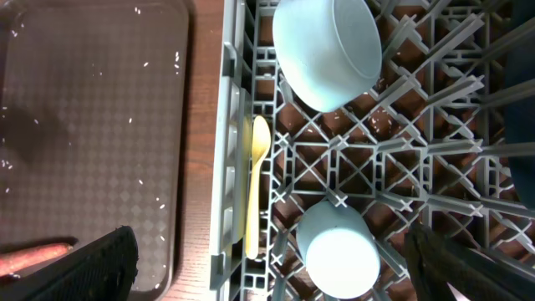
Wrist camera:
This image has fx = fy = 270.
1. How far should the end effector advance along its axis to be level with the carrot at (15, 260)? A rough figure will do.
About 183 millimetres
2. Is the carrot at (15, 260) to the gripper's left or to its right?
Left
3. Tell me whether the carrot at (15, 260) is above or below the gripper axis in the wrist view, and how far. A rough figure will do.
Down 205 millimetres
